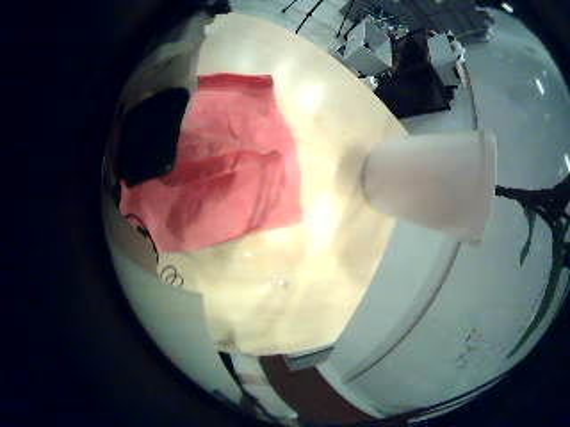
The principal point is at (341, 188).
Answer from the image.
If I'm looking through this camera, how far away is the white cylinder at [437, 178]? Roughly 143 mm from the viewpoint.
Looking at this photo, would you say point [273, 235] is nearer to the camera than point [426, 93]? Yes.
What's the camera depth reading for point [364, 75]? Around 817 mm.
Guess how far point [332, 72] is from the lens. Somewhere near 186 mm.
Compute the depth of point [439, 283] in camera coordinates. I'd say 475 mm.
